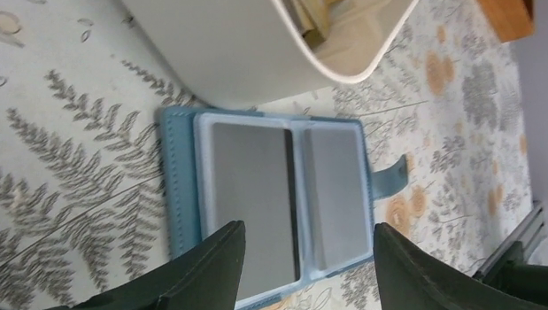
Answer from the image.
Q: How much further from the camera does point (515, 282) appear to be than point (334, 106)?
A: 0.184 m
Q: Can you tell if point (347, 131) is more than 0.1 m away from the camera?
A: Yep
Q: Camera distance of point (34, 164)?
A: 0.143 m
